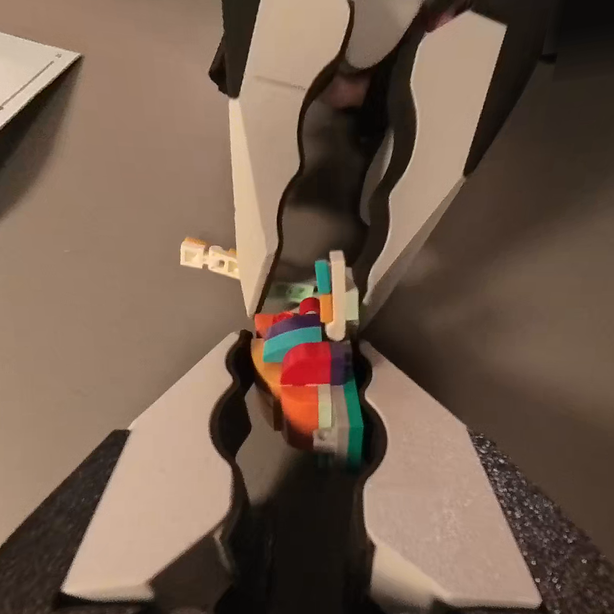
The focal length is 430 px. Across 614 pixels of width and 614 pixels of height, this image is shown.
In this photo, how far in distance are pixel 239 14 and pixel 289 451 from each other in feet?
0.42

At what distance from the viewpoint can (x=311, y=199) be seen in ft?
0.67

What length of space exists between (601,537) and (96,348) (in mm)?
193

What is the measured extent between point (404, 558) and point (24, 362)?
0.466ft

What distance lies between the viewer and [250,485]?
13.5 cm

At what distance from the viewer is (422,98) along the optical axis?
0.14m

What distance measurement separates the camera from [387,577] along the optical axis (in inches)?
2.45

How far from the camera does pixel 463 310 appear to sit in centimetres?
18.6

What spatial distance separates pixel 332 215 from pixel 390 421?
12.6cm

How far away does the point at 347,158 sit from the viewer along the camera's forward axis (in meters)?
0.22

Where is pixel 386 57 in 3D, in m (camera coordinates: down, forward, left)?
(-0.085, 0.173, -0.028)

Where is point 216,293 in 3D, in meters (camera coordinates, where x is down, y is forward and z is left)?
(-0.003, 0.172, 0.036)

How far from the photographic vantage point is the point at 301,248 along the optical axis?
19.0 cm

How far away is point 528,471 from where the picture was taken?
0.15 metres

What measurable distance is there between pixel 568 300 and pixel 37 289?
0.719 feet

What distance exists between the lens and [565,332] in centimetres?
18.9

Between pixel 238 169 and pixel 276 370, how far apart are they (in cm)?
6.6

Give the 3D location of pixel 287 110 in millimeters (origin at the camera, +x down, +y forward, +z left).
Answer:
(-54, 137, 6)
